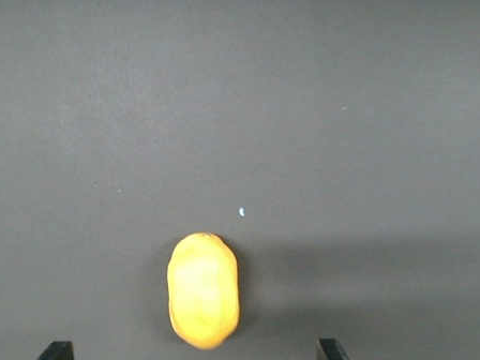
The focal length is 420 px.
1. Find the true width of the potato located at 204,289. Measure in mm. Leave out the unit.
55
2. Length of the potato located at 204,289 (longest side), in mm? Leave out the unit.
92
